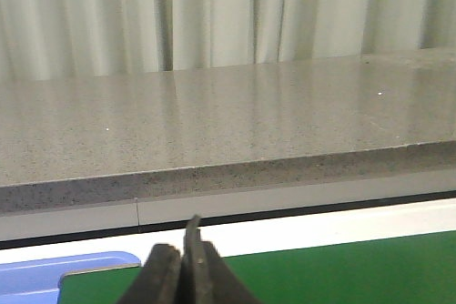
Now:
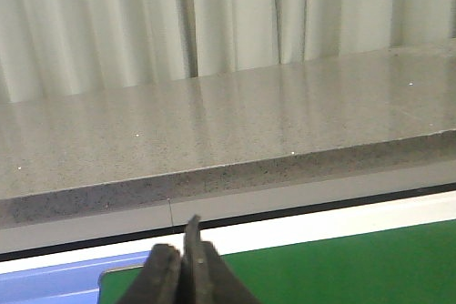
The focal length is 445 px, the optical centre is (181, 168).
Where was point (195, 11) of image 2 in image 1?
[173, 3]
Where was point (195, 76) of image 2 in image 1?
[169, 69]
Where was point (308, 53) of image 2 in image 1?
[282, 54]
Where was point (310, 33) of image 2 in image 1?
[286, 34]
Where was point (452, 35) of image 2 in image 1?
[421, 46]
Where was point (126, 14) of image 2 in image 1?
[101, 0]
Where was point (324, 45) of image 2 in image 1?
[299, 47]
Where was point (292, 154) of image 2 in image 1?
[262, 159]
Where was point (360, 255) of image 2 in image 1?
[322, 267]
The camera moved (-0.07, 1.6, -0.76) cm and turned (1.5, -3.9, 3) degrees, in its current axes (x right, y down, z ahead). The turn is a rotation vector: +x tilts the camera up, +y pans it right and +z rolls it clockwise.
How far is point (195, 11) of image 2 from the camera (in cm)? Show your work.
In image 1: (173, 3)
Lens distortion: small
Corrected for the turn = (173, 3) rotated by (-1.5, 3.9, -3) degrees = (195, 16)
Disparity in y = 16 − 11 = 5 px, too small to triangulate
Depth ≈ 114.5 cm
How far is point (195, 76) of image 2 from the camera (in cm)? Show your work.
In image 1: (169, 69)
Lens distortion: small
Corrected for the turn = (169, 69) rotated by (-1.5, 3.9, -3) degrees = (194, 81)
Disparity in y = 81 − 76 = 5 px, too small to triangulate
Depth ≈ 122.9 cm
